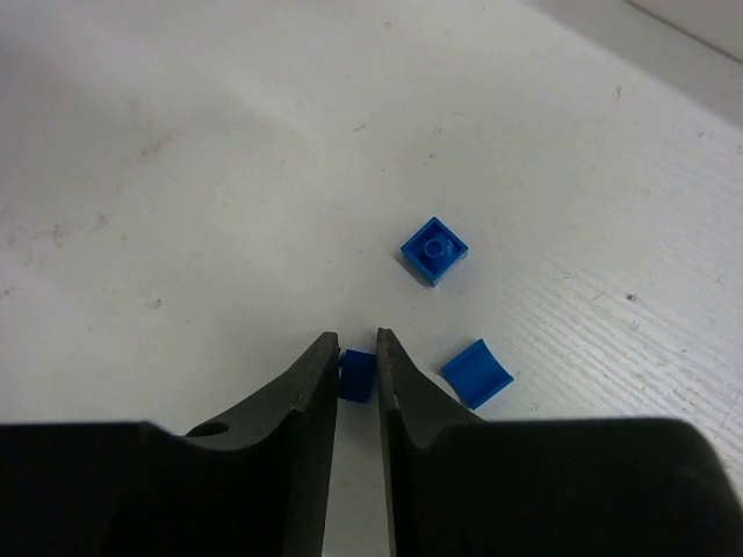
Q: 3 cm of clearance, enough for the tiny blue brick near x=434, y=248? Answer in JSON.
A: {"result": true}
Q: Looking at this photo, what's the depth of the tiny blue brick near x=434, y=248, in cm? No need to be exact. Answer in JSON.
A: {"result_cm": 15}
